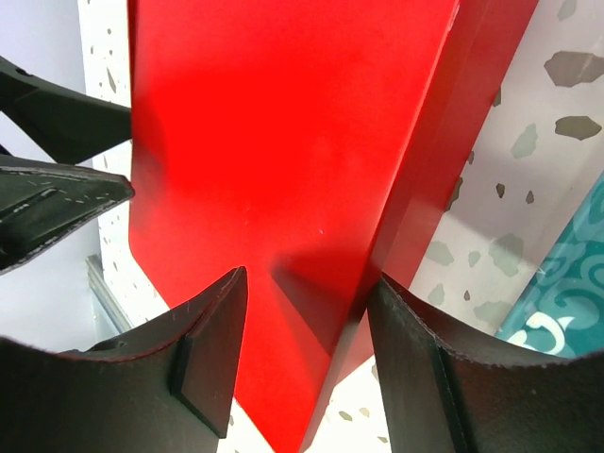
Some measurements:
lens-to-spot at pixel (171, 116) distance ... 20.1cm.
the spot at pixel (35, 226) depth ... 19.5cm.
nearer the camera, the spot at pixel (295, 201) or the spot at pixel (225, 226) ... The spot at pixel (295, 201).
